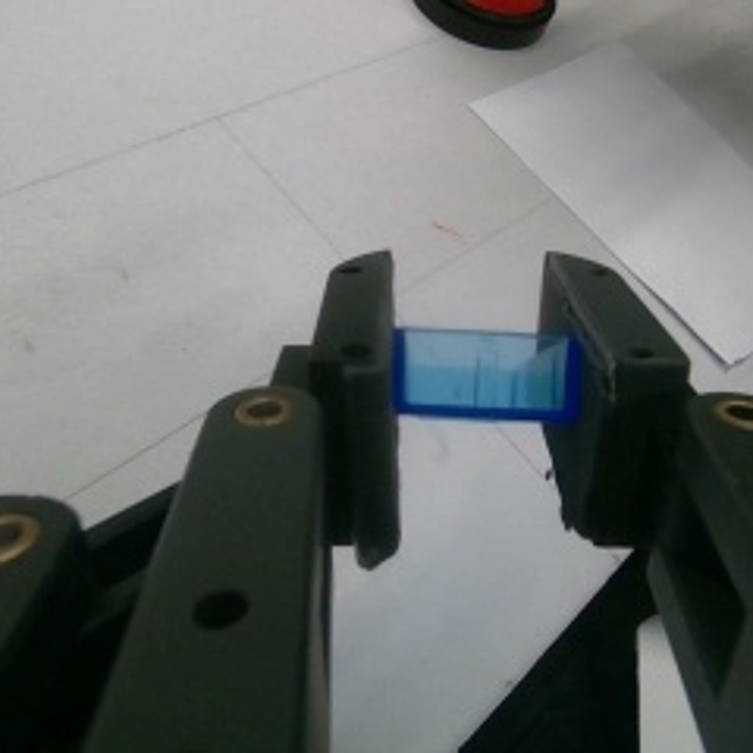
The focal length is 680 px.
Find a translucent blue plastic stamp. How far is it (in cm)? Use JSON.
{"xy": [472, 374], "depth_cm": 10.2}
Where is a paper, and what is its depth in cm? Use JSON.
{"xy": [625, 152], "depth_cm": 29.2}
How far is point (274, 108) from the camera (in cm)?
24.9
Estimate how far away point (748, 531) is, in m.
0.06
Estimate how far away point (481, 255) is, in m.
0.24
